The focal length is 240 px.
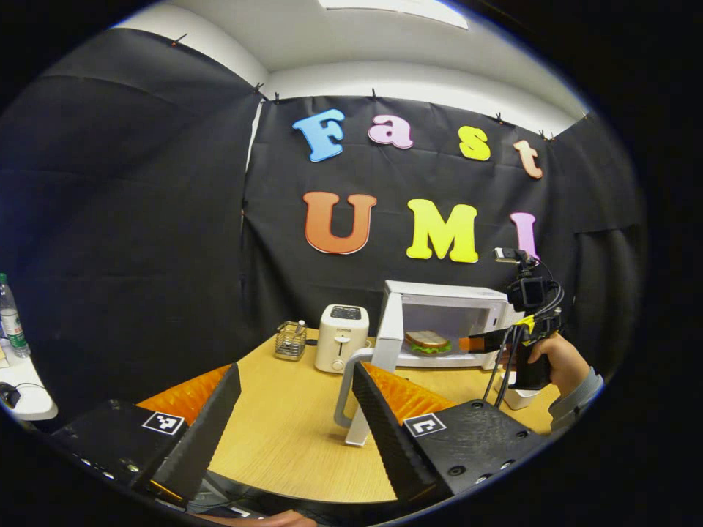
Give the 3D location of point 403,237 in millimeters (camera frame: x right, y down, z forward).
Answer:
(220, -123, 968)

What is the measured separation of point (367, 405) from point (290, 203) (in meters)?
0.967

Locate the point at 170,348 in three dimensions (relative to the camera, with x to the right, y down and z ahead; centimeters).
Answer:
(-59.7, 33.3, 56.8)

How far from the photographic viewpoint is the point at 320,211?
0.962m

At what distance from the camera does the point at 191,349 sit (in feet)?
2.153

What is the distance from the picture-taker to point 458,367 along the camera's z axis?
1.824 feet

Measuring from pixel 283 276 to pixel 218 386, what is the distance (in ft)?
2.914

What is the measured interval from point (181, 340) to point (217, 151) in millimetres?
829

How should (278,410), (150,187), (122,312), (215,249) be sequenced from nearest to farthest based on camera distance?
(278,410)
(122,312)
(150,187)
(215,249)

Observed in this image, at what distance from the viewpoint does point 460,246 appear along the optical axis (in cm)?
95.3

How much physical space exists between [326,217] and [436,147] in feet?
2.221

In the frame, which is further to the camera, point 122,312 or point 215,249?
point 215,249

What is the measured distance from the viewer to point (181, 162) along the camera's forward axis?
55.9 cm

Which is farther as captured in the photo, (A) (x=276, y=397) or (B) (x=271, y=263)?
(B) (x=271, y=263)

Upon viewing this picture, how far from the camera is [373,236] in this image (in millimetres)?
967

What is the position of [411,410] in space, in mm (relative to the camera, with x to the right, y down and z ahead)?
(32, 75, 85)

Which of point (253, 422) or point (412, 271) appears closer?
point (253, 422)

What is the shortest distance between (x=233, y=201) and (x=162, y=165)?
1.171ft

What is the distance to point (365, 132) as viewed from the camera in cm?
97.5

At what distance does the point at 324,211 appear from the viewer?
962 millimetres

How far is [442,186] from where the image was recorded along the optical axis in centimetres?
96.6

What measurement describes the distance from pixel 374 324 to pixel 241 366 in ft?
1.937

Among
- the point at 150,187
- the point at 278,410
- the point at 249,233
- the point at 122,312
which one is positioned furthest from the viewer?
the point at 249,233
